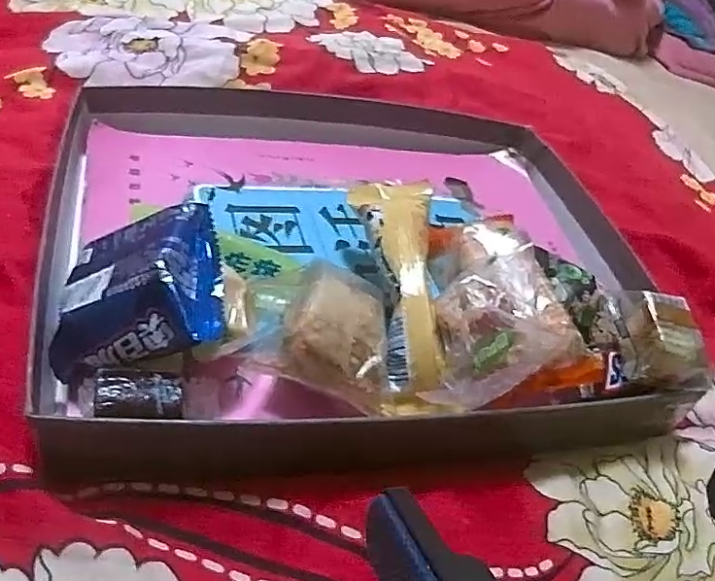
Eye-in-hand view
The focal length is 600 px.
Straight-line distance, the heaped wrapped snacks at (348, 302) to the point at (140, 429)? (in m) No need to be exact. 0.09 m
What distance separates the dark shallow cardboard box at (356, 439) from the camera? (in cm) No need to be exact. 19 cm
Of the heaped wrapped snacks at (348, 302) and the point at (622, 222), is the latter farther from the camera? yes
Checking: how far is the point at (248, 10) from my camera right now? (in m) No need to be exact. 0.51 m
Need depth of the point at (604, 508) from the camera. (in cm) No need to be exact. 23 cm
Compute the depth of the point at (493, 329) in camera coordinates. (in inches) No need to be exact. 9 in
